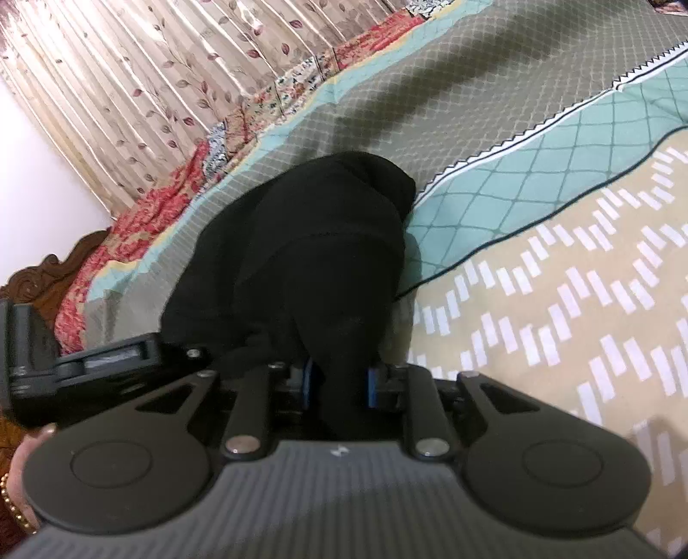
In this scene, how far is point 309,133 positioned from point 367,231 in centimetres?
27.9

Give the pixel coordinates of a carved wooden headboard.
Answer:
[47,280]

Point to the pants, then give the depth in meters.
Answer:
[310,250], 0.170 meters

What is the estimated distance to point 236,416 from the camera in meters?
0.07

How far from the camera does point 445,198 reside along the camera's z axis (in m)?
0.21

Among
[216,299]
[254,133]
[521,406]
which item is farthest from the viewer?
[254,133]

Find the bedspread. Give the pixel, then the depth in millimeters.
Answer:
(538, 194), 153 millimeters

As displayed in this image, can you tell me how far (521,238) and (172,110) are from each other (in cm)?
128.0

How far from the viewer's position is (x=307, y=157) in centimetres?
40.0

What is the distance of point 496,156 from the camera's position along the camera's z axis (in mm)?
202

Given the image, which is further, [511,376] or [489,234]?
[489,234]

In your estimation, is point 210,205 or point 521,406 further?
point 210,205

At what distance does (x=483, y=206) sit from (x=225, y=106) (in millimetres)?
1102

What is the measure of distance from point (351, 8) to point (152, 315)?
107.3cm

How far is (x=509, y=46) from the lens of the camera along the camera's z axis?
0.821 ft

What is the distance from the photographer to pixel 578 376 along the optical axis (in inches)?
3.32

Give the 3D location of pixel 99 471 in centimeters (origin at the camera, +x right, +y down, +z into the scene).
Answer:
(-4.4, 3.6, 3.8)

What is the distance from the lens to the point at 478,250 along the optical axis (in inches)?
6.32

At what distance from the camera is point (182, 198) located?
84.9 cm

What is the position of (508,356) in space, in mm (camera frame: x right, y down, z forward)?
(67, 32, 112)
